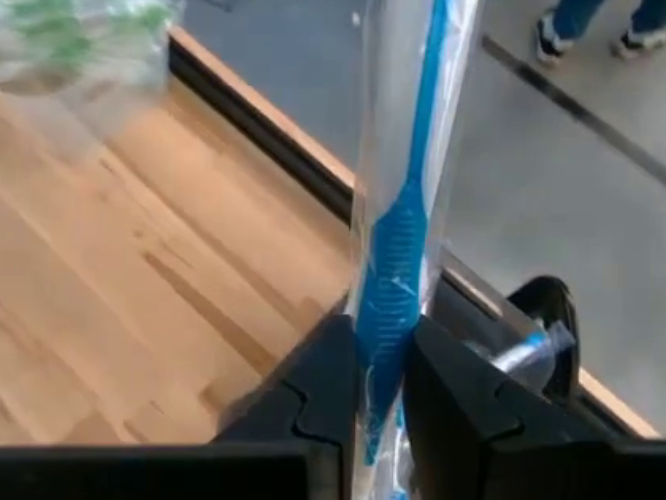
Q1. Is the spot at pixel (568, 134) more remote from the camera than the spot at pixel (208, 307)? Write 1 for yes and 0 for no.
A1. 1

Q2. Is the spot at pixel (654, 151) more remote from the camera than the spot at pixel (257, 216)? Write 1 for yes and 0 for no.
A2. 1

Q3. Is the spot at pixel (61, 115) more remote from the camera than the spot at pixel (490, 100)? Write 1 for yes and 0 for no.
A3. 0

Q4. What distance is there between the spot at pixel (654, 151) and the spot at pixel (490, 100)?
A4. approx. 0.594 meters

Q5. Estimate the distance between the camera and the spot at pixel (627, 424).
A5. approx. 0.394 meters

Q6. If I drew a straight line from the spot at pixel (208, 307) to the spot at pixel (627, 424), how long would it be?
A6. approx. 0.337 meters

